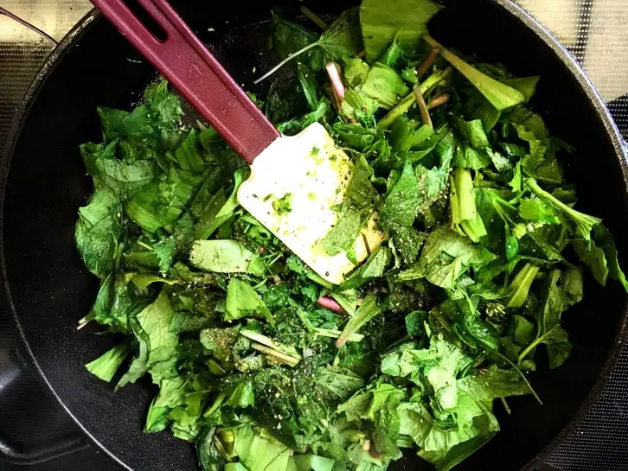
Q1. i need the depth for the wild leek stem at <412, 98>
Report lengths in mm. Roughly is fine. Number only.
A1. 481

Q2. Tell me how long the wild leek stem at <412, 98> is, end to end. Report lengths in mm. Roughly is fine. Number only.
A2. 49

